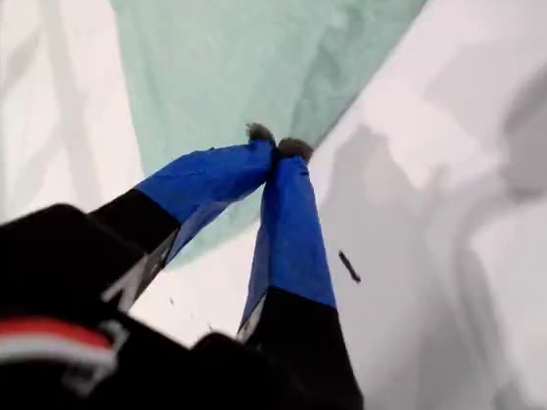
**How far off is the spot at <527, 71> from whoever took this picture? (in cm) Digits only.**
18

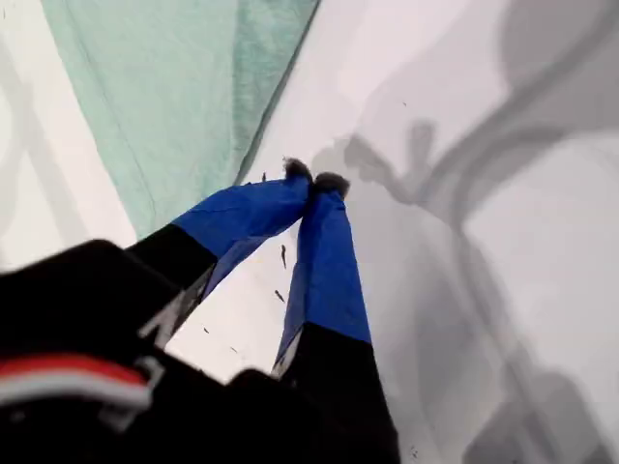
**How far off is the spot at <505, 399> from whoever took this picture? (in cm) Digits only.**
17

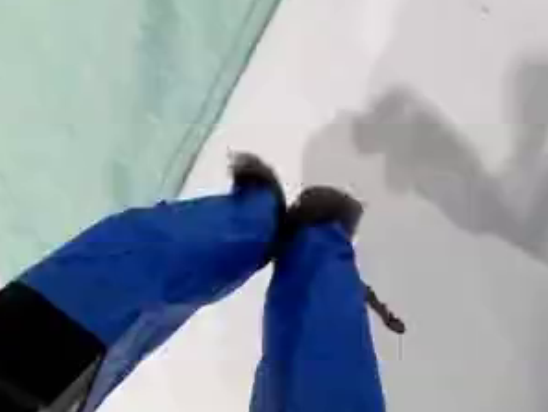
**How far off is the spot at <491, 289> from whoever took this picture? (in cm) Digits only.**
17

